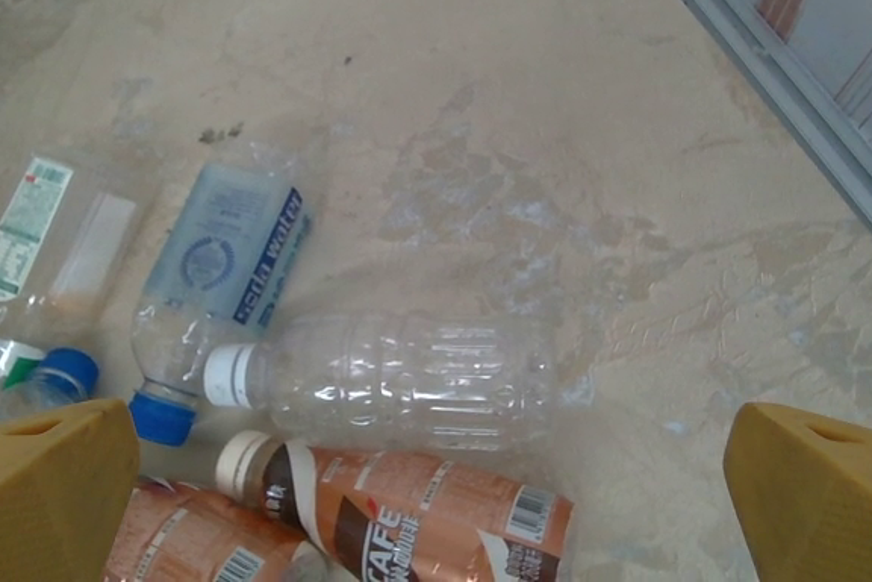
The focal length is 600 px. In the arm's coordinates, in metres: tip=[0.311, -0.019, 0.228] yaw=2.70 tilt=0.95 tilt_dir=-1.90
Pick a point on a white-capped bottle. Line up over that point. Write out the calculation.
White-capped bottle: pixel (347, 381)
Going straight down, the gripper lands at: (495, 483)
Offset right in the picture ≈ -0.062 m
Offset up in the picture ≈ 0.039 m
Picture right, in the arm's axes = (cos(yaw), sin(yaw)) = (cos(2.70), sin(2.70)) = (-0.904, 0.427)
Picture up, in the arm's axes = (-sin(yaw), cos(yaw)) = (-0.427, -0.904)
Move = offset right × picture right + offset up × picture up = -0.062 × (-0.904, 0.427) + 0.039 × (-0.427, -0.904) = (0.039, -0.062) m
Goal = tip + move = (0.311, -0.019) + (0.039, -0.062) = (0.350, -0.081) m
Length of the move = √(0.039² + (-0.062)²) = 0.073 m
Lined up before moving (within 0.02 m)? 0.073 ≥ 0.02, so no
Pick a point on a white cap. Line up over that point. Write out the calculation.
White cap: pixel (226, 369)
Going straight down, the gripper lands at: (495, 483)
Offset right in the picture ≈ -0.125 m
Offset up in the picture ≈ 0.049 m
Picture right, in the arm's axes = (cos(yaw), sin(yaw)) = (cos(2.70), sin(2.70)) = (-0.904, 0.427)
Picture up, in the arm's axes = (-sin(yaw), cos(yaw)) = (-0.427, -0.904)
Move = offset right × picture right + offset up × picture up = -0.125 × (-0.904, 0.427) + 0.049 × (-0.427, -0.904) = (0.092, -0.098) m
Goal = tip + move = (0.311, -0.019) + (0.092, -0.098) = (0.403, -0.117) m
Length of the move = √(0.092² + (-0.098)²) = 0.134 m
Lined up before moving (within 0.02 m)? 0.134 ≥ 0.02, so no
